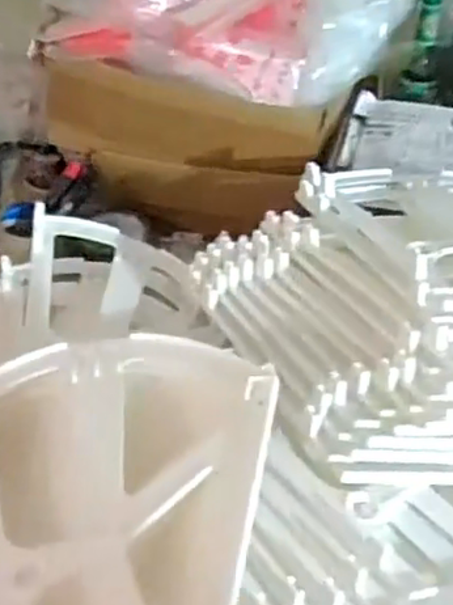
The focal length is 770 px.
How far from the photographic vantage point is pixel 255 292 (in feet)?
2.06

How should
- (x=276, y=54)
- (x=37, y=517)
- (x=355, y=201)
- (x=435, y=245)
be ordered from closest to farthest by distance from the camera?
(x=37, y=517) → (x=435, y=245) → (x=355, y=201) → (x=276, y=54)

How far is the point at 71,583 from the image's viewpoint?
383mm

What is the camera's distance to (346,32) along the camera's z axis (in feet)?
2.70

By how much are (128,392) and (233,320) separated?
17.5cm

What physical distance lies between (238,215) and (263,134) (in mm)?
108

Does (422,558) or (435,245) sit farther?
(435,245)

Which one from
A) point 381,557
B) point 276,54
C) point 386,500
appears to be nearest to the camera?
point 381,557

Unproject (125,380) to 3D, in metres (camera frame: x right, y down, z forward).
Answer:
(-0.062, 0.048, 0.470)

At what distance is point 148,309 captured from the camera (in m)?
0.74

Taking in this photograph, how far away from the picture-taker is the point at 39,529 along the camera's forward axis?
16.03 inches

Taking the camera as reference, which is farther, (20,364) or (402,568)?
(20,364)

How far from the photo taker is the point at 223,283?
2.096 feet

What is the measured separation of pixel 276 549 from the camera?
0.48 metres

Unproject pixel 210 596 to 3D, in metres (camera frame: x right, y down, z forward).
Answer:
(-0.008, 0.136, 0.355)

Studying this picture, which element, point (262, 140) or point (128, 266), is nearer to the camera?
point (128, 266)

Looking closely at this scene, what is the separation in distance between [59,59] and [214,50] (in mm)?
162

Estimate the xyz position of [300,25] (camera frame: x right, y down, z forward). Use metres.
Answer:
(0.079, -0.295, 0.830)

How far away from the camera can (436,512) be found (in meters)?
0.50

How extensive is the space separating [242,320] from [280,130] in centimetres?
28.6

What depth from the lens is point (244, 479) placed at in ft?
1.31

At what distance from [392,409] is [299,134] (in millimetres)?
402

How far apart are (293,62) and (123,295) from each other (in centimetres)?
30.9
